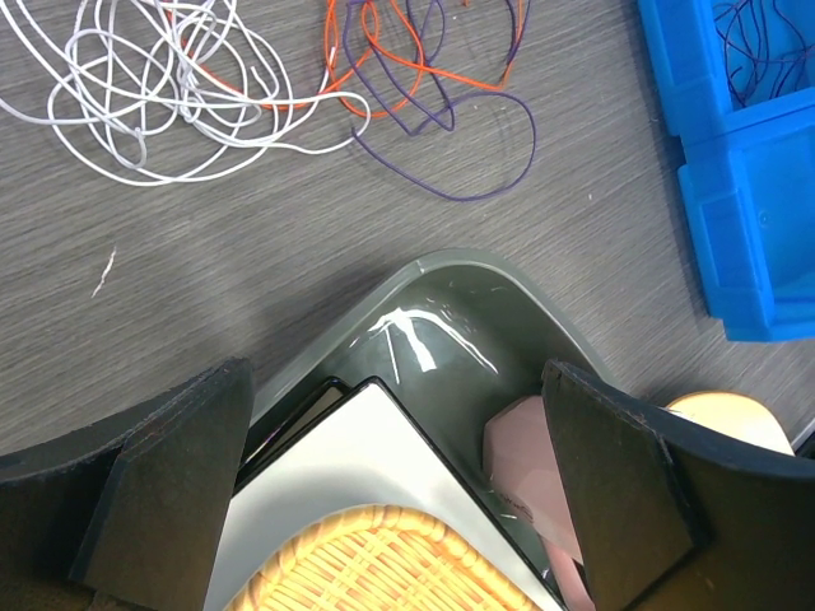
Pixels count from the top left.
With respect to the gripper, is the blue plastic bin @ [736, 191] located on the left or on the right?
Right.
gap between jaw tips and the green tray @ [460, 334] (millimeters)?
161 mm.
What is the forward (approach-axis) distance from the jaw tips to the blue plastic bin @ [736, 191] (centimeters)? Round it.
20 cm.
